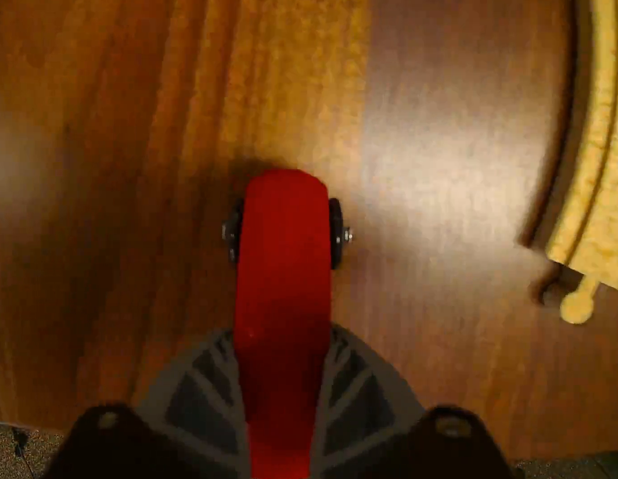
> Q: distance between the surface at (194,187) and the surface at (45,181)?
approx. 53 mm
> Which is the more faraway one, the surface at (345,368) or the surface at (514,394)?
the surface at (514,394)
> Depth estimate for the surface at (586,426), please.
approx. 170 mm
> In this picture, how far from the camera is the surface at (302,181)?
approx. 117 mm
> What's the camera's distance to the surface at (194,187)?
approx. 143 mm
